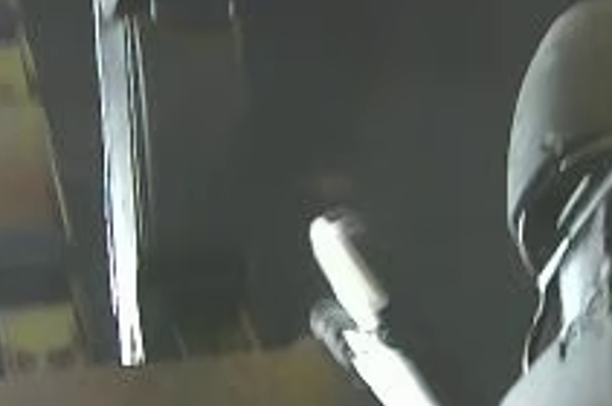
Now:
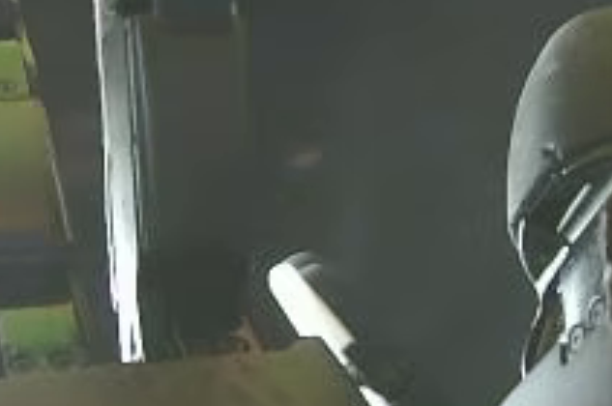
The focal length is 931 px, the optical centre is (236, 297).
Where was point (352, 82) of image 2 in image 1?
[390, 90]
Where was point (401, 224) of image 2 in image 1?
[423, 234]
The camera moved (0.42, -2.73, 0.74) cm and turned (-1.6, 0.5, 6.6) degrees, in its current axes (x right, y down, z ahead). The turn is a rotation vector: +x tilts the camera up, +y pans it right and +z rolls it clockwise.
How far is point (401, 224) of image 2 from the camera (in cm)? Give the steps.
In image 1: (423, 234)
Lens distortion: small
Without the rotation = (423, 234) rotated by (1.6, -0.5, -6.6) degrees = (405, 187)
Disparity in y = 187 - 224 = -37 px
Pixels from centre = 187 - 297 = -110 px
Depth = (focal length * move down - pixels from centre * move ahead) / disparity = (931 * (-2.73) - (-110) * 0.74) / (-37) = (-2541.63 - (-81.4)) / (-37) = -2460.23 / (-37) = 66.5 cm
